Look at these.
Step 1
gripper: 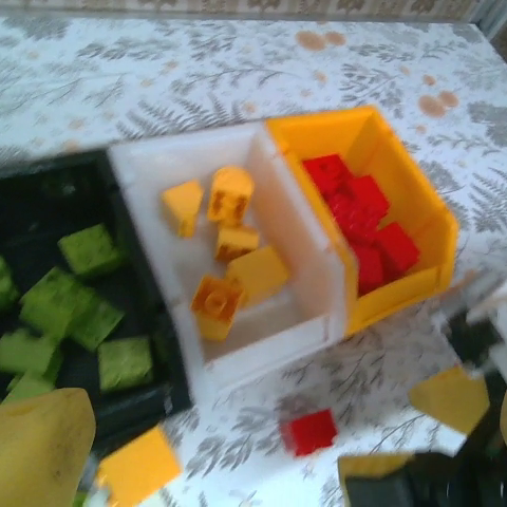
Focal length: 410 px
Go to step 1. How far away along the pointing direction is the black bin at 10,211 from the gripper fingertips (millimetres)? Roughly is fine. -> 194 mm.
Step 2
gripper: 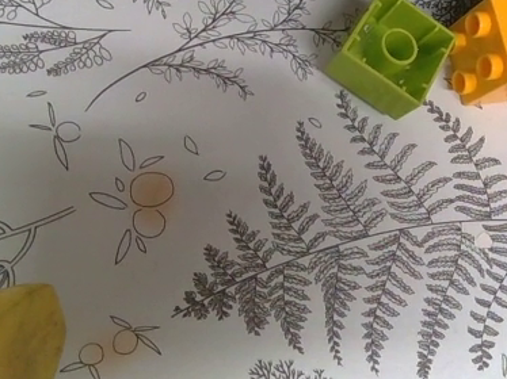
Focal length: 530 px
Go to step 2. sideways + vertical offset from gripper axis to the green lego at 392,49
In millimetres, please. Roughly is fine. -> 25 mm to the right / 11 mm up.
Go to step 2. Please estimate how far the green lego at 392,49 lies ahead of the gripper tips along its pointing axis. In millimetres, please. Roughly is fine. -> 105 mm.
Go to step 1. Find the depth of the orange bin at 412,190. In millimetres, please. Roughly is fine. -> 366 mm.
